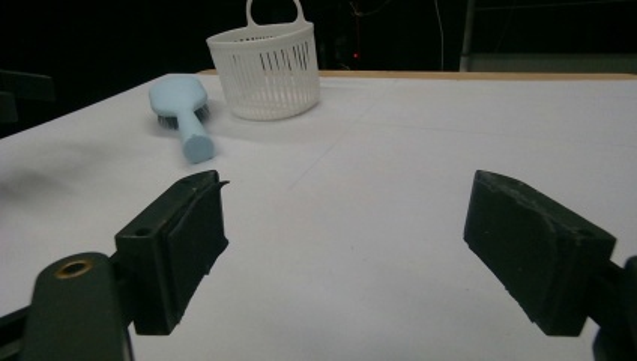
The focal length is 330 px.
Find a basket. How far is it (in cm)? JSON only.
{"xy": [263, 54], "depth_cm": 34.6}
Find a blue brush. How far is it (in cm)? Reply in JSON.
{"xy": [178, 94], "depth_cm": 41.3}
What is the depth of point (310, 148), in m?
0.323
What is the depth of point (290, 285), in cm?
18.6
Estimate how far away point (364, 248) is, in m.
0.201
